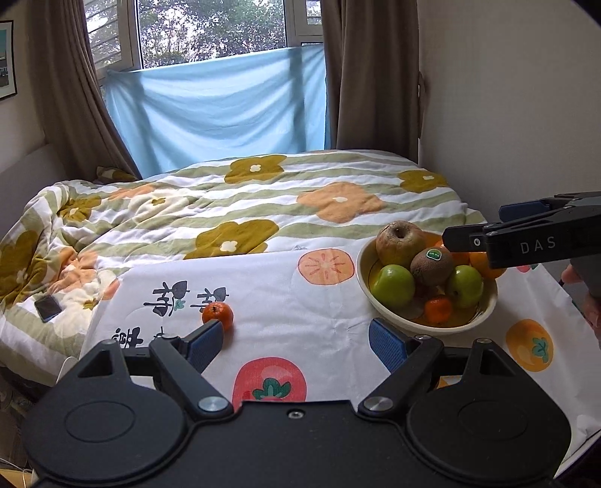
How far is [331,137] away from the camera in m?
1.503

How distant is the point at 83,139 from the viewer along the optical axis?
1.225m

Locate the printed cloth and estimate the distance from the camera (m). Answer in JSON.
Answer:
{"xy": [319, 338], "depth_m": 0.314}

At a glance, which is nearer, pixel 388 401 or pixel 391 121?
pixel 388 401

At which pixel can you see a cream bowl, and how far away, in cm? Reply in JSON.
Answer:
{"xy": [379, 300], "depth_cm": 31.7}

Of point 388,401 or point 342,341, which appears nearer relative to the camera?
point 388,401

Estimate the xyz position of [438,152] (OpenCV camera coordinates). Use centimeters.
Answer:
(73.7, -55.6, 123.7)

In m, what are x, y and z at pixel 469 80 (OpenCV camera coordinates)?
(0.737, -0.761, 0.828)

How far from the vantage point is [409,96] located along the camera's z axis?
1.236 meters

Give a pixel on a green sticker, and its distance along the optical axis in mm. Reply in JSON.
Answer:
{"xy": [434, 255], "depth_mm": 306}

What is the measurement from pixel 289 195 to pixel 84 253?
0.806 meters

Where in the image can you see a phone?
(48,308)

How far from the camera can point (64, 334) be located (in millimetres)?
524

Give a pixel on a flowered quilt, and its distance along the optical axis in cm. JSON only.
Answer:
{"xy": [244, 203], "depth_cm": 97.6}

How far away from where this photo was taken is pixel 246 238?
2.636 feet

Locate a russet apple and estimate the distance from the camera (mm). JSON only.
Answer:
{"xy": [400, 242], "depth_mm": 345}

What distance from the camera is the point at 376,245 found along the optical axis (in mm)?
377

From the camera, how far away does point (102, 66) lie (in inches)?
41.28

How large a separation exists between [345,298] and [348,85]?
130.4cm

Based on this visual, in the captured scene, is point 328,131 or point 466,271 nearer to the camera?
point 466,271

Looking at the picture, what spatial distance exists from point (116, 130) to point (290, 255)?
5.074ft

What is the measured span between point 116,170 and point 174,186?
0.655 meters

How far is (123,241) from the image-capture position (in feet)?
2.861
